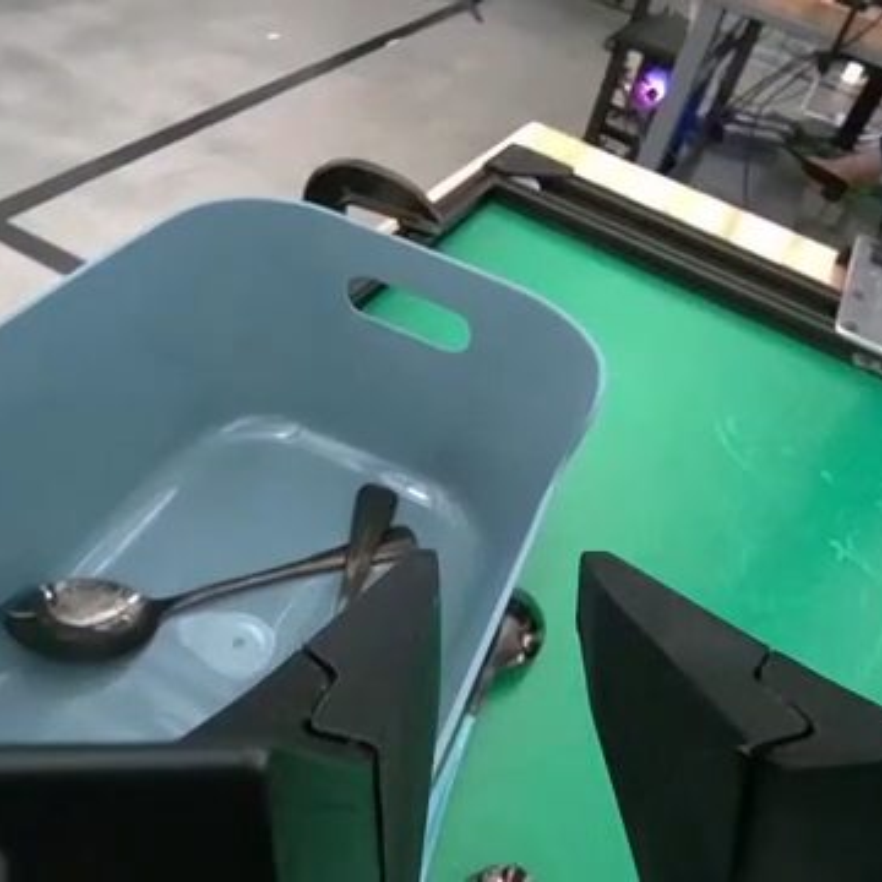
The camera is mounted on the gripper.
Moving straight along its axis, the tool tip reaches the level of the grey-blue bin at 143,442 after 23 cm.
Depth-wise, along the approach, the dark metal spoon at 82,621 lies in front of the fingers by 15 cm.
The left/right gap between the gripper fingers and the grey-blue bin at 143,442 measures 14 cm to the left.
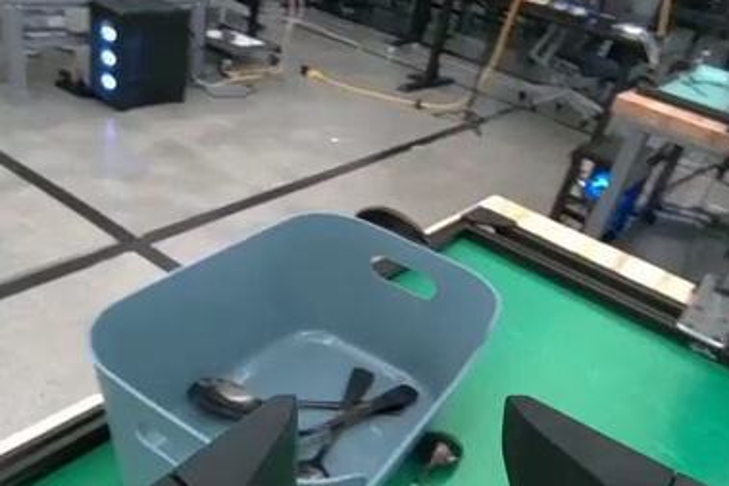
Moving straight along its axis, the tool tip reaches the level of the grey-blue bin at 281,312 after 41 cm.
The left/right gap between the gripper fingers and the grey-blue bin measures 7 cm to the left.
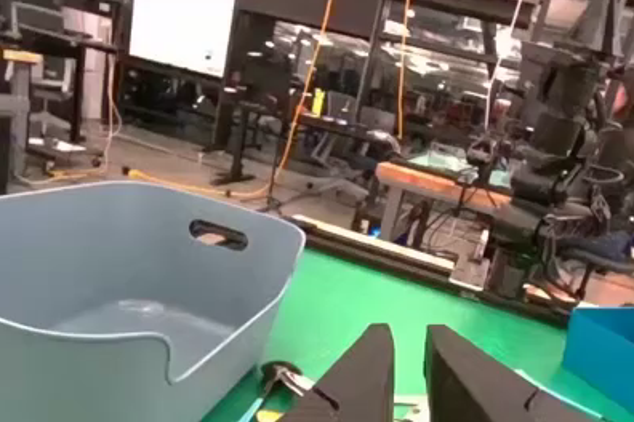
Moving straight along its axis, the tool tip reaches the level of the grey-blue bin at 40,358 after 9 cm.
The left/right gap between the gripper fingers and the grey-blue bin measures 14 cm to the left.
